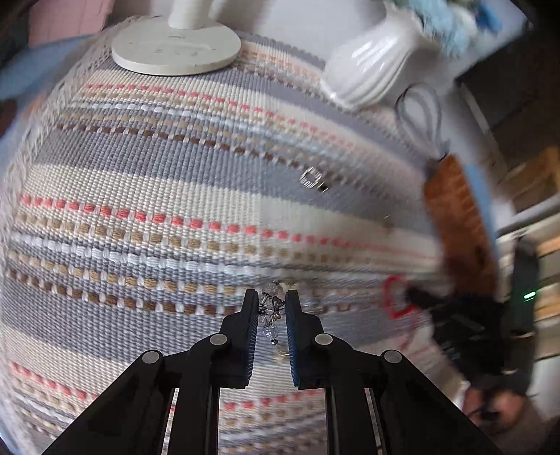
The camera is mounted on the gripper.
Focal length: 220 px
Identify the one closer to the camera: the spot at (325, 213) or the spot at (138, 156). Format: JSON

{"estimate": "spot at (138, 156)"}

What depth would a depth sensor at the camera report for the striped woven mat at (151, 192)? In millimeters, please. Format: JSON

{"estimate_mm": 143}

